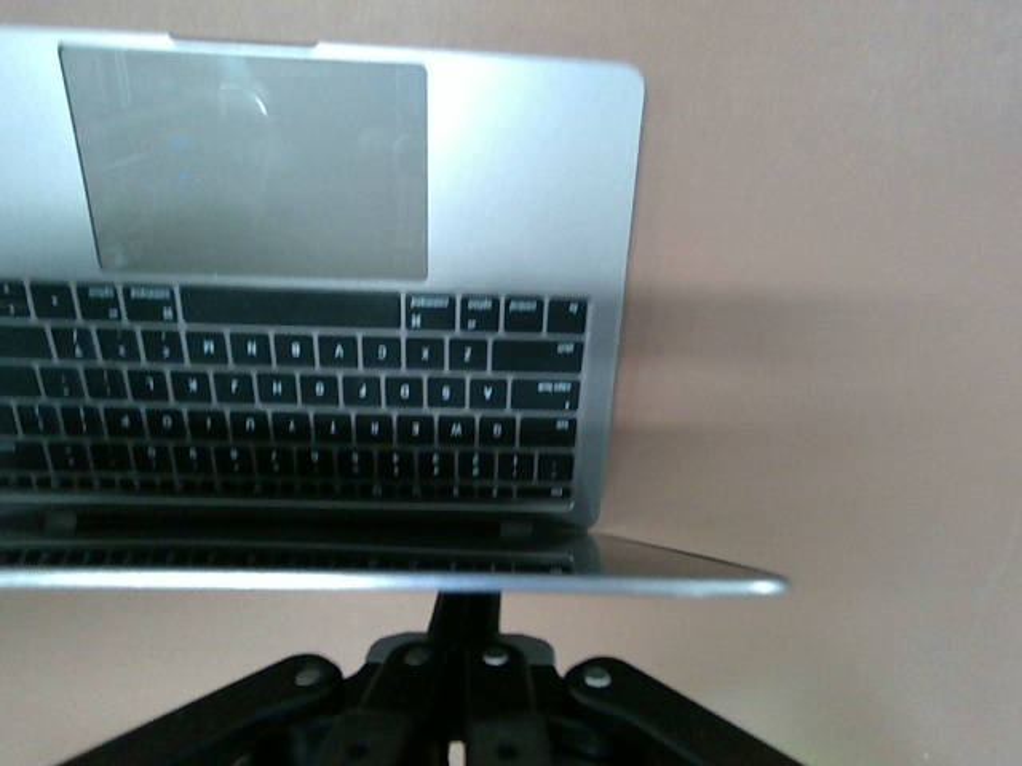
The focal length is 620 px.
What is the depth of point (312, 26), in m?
0.234
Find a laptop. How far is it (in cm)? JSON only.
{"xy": [313, 278], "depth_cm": 25.8}
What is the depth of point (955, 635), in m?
0.355
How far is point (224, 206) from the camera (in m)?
0.246
